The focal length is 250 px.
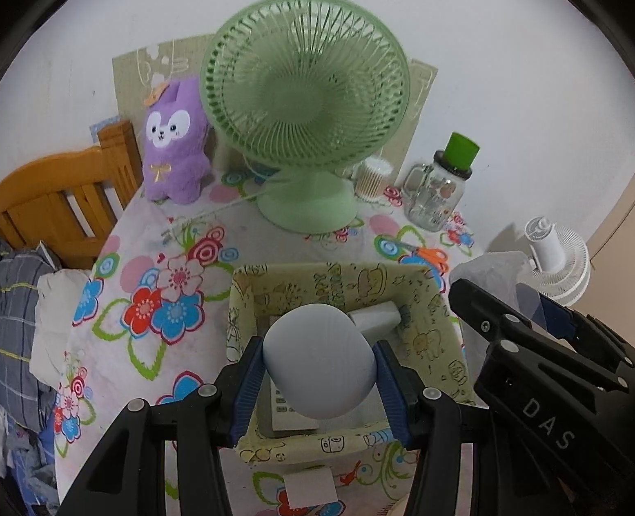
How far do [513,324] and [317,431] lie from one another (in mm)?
210

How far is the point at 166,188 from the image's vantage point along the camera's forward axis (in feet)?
1.185

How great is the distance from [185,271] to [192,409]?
288mm

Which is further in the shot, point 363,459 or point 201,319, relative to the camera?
point 201,319

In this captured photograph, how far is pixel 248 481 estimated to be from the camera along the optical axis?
0.164 metres

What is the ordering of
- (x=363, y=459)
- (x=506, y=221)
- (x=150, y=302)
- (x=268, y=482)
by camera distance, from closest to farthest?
(x=268, y=482) < (x=363, y=459) < (x=150, y=302) < (x=506, y=221)

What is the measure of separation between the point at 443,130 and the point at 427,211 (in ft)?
0.642

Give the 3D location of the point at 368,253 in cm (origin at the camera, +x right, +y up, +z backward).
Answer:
(7.7, 0.7, -37.8)

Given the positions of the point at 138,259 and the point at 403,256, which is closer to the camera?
the point at 138,259

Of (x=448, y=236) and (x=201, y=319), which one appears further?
(x=448, y=236)

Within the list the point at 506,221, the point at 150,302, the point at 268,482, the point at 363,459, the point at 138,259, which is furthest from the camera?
the point at 506,221

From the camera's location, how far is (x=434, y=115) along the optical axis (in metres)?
0.402

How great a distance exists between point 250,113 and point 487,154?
538 millimetres

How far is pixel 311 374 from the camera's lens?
10.0 centimetres

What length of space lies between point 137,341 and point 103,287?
0.119m

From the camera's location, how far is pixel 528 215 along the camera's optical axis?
0.601 m

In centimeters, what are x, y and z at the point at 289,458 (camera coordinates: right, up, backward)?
(-1.8, -12.4, -11.9)

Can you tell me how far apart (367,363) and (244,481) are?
0.203m

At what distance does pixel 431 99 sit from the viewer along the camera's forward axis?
37.6 centimetres

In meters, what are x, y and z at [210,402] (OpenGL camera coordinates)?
(-0.035, -0.046, -0.066)

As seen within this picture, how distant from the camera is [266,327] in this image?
258mm

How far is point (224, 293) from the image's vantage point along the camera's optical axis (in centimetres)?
29.9

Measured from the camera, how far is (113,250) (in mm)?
309
